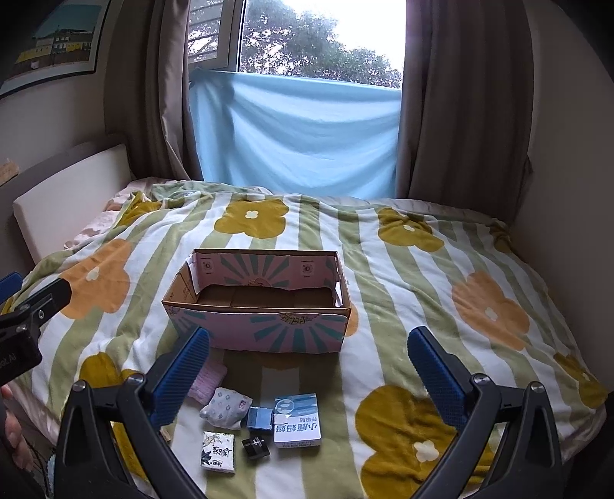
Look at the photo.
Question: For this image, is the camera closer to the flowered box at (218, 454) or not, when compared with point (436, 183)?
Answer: Yes

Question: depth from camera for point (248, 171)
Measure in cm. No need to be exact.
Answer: 104

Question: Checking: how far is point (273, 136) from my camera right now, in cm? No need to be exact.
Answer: 95

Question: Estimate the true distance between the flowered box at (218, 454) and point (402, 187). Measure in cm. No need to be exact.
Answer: 101

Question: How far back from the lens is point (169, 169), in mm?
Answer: 896

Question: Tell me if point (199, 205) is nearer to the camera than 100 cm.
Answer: Yes

